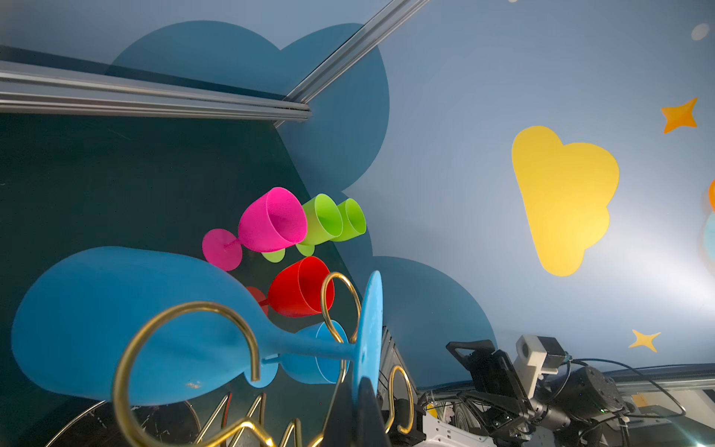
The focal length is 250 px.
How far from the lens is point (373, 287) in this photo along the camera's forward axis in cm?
11.3

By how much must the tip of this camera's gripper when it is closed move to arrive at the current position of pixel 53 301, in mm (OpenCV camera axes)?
(-152, -26, 34)

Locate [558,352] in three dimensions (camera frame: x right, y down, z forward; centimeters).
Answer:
(28.7, 13.4, 34.9)

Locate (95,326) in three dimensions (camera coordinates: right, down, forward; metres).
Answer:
(-0.127, 0.035, 0.124)

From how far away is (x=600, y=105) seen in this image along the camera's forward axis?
19.68 inches

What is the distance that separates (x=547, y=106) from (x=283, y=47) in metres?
0.549

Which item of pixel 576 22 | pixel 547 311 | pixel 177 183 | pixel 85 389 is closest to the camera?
pixel 85 389

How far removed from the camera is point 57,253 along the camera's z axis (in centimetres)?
28.3

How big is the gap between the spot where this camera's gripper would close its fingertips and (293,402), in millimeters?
460

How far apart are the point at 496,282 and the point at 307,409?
0.577 metres

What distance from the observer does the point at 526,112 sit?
543 millimetres

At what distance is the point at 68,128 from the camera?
0.323 m

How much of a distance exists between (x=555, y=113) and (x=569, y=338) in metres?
0.553

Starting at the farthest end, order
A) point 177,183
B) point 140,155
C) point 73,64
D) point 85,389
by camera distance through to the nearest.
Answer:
point 177,183
point 140,155
point 73,64
point 85,389

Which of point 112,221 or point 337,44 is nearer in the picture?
point 112,221

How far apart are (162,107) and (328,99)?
0.416m

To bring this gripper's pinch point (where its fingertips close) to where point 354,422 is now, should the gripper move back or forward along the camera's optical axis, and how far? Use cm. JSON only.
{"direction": "back", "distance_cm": 2.1}

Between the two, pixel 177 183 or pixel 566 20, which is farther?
pixel 566 20

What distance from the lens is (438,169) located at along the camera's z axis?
2.124ft

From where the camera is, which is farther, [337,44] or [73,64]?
[337,44]

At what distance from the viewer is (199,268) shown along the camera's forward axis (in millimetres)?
144

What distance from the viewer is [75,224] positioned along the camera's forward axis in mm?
302

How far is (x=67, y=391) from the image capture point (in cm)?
13.5

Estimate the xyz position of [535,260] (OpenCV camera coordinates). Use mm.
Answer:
(476, 28, 651)

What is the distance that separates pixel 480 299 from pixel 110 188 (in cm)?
84.4

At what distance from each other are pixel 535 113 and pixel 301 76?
0.541 m

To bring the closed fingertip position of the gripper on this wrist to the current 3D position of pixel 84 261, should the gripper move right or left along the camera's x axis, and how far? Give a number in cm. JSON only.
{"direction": "left", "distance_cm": 14.3}
